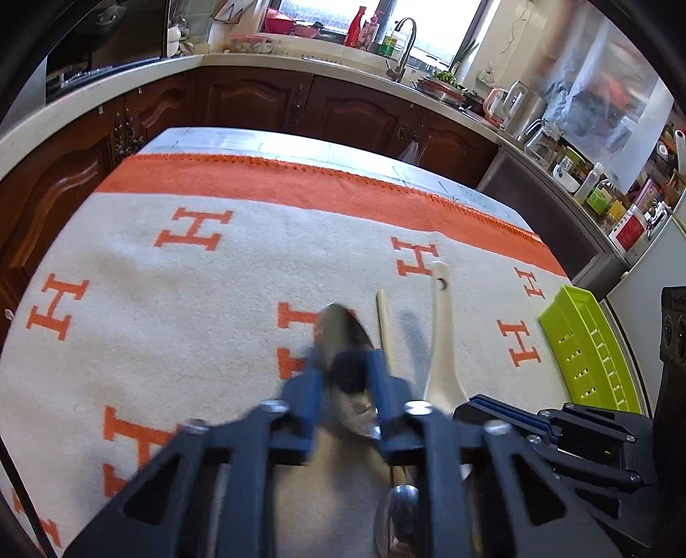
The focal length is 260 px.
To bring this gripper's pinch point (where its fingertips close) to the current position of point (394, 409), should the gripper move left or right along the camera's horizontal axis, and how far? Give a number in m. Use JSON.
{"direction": "right", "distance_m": 0.017}

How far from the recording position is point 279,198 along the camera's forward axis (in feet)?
0.68

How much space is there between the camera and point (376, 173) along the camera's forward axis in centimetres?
30.8

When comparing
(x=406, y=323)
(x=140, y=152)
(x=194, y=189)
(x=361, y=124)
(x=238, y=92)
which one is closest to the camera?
(x=406, y=323)

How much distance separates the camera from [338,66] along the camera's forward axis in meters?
0.57

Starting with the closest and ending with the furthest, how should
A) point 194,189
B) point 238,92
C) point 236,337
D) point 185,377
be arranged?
point 185,377 → point 236,337 → point 194,189 → point 238,92

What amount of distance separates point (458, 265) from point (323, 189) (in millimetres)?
145

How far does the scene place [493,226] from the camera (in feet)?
1.06

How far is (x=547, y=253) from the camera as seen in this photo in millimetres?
369

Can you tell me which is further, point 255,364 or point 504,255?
point 504,255

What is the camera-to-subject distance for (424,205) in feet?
0.91

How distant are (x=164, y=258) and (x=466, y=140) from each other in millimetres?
1031

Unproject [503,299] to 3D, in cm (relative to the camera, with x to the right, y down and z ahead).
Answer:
(15.3, 0.8, 21.7)

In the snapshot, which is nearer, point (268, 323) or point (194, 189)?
point (268, 323)

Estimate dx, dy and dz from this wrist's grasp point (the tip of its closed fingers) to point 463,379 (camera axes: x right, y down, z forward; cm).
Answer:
(7.7, 2.1, 1.7)

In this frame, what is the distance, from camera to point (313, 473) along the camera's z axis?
0.09m

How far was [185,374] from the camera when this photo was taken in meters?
0.10

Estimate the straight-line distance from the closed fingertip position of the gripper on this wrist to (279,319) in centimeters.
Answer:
3.9

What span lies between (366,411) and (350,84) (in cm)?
84.8

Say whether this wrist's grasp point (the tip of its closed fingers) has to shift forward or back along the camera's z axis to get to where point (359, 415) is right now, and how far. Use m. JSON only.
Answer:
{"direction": "back", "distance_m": 0.029}

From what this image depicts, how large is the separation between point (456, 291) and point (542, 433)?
13.5cm

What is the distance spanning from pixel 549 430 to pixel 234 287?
183mm

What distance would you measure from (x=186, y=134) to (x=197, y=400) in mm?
337

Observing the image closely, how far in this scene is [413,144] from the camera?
0.80 metres

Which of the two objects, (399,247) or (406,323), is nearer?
(406,323)

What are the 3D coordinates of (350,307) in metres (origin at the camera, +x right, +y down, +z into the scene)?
(0.005, 0.009, 0.158)

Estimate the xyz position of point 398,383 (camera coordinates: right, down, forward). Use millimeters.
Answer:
(21, 34, 93)
